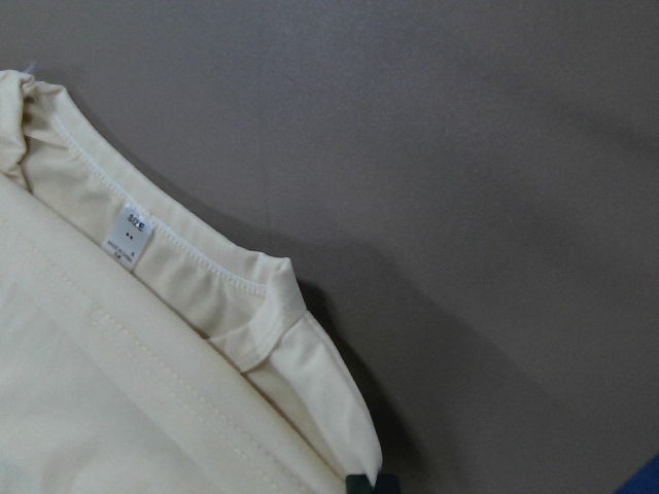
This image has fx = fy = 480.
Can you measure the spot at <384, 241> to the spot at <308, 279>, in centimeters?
3.5 centimeters.

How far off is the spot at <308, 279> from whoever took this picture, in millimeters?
192 millimeters.

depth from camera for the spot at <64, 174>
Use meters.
0.225 meters.

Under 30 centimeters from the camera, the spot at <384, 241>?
Yes.

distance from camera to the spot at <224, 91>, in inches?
8.0 inches.

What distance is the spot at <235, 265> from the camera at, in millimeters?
192 millimeters.

